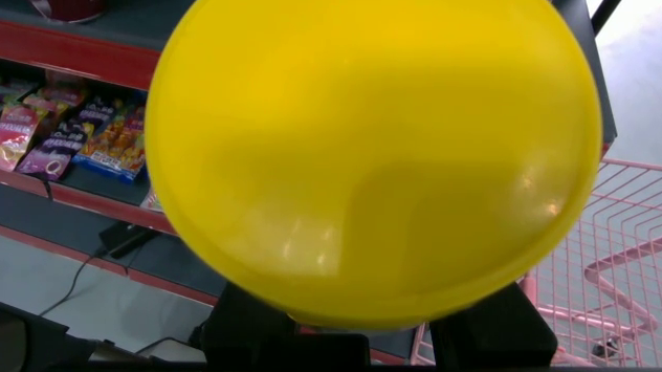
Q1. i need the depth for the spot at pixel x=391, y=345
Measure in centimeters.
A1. Approx. 94 centimeters

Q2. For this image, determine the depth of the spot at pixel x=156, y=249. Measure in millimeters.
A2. Approx. 1089 millimeters

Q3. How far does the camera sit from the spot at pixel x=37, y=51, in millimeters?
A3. Approx. 355 millimeters

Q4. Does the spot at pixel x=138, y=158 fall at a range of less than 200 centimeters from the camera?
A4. Yes

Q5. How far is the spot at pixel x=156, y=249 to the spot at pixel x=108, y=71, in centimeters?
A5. Approx. 88 centimeters

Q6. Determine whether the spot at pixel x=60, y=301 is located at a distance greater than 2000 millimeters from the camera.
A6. No

